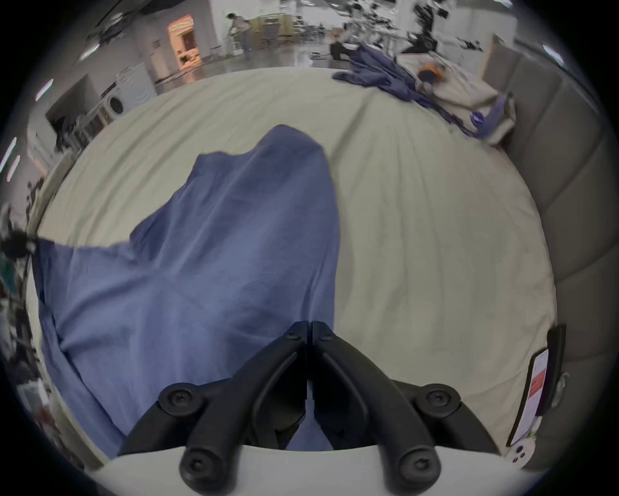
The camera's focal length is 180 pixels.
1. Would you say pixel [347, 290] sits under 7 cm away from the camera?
No.
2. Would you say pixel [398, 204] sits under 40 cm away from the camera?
Yes.
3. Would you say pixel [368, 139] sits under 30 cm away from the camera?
Yes.
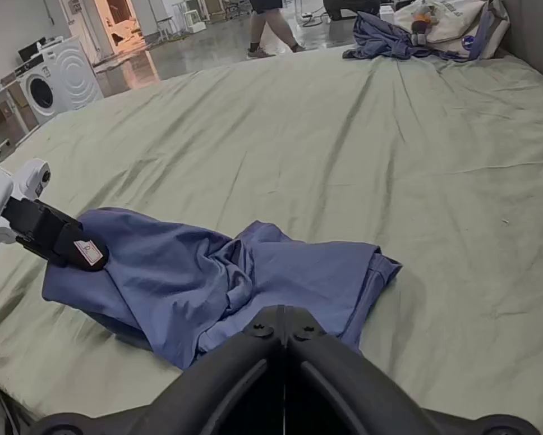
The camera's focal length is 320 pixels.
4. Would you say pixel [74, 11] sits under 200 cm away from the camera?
No.
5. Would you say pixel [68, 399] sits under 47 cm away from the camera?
Yes.
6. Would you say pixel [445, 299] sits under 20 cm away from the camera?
No.
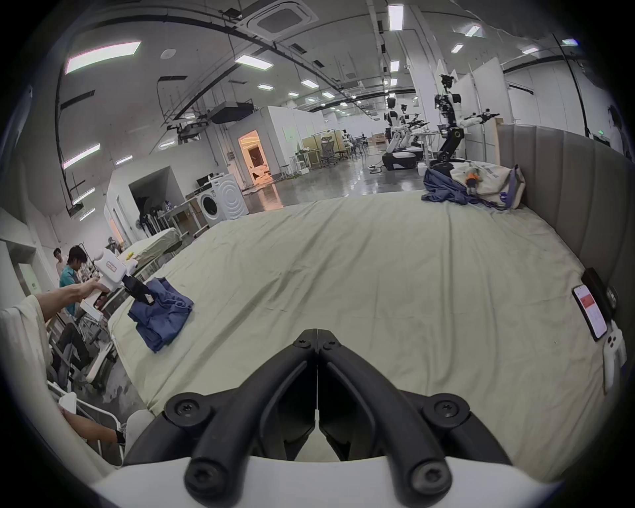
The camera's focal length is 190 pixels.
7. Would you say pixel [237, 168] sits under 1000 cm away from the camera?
Yes.
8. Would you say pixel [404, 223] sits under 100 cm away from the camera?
Yes.
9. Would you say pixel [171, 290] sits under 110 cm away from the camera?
Yes.
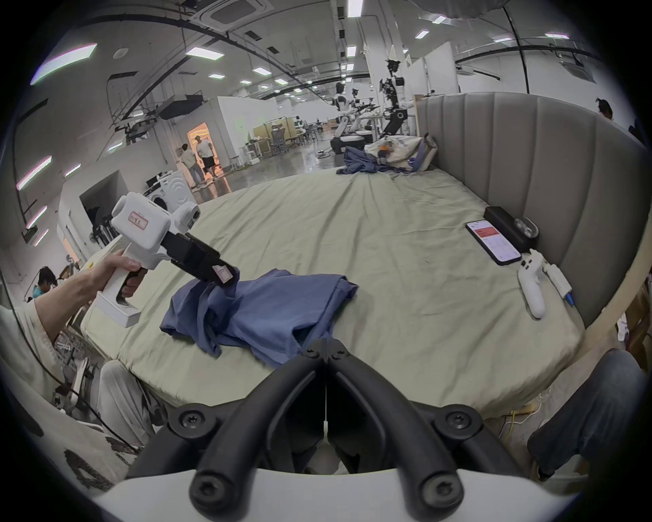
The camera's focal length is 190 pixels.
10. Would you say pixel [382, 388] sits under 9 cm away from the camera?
Yes.
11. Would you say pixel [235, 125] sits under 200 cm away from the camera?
No.
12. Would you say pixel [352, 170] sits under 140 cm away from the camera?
Yes.
